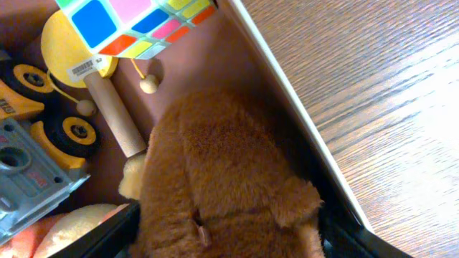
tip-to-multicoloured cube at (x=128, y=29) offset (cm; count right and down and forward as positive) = [-4, -7, 4]
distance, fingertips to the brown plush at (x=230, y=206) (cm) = 2
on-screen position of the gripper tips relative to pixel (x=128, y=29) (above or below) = below
